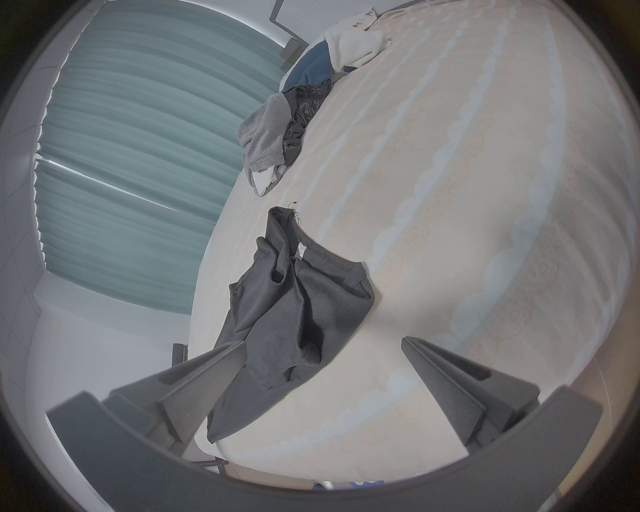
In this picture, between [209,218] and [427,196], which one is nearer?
[427,196]

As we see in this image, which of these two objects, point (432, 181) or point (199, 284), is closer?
point (432, 181)

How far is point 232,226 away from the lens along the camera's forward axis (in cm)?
60.6

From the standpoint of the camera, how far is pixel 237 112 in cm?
106.3

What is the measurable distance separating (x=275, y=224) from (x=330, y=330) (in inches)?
6.26

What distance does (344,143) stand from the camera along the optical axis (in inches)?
8.22

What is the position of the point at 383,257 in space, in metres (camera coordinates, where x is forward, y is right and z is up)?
(0.125, 0.048, -0.001)

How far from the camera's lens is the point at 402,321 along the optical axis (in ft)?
0.33

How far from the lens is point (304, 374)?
13.8 centimetres

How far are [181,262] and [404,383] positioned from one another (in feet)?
7.44

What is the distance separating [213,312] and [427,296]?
597 mm

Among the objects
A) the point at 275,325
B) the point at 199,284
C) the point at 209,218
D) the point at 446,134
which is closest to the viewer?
the point at 446,134

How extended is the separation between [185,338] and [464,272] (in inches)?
114.16

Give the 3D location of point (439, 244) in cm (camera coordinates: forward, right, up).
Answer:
(9.6, 7.6, 0.8)

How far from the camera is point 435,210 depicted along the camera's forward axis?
10.3cm

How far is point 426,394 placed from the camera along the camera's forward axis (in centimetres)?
7.4

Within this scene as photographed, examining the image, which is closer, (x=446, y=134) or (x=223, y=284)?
(x=446, y=134)

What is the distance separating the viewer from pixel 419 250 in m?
0.10

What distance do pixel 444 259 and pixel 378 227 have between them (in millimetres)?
58

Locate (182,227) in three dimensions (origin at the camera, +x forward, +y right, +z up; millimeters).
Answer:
(1447, -1373, 293)

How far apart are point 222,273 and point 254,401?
0.44 metres

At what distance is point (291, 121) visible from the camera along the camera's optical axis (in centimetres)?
33.3

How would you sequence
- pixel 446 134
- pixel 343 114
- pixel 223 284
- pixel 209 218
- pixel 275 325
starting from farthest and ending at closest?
pixel 209 218
pixel 223 284
pixel 343 114
pixel 275 325
pixel 446 134
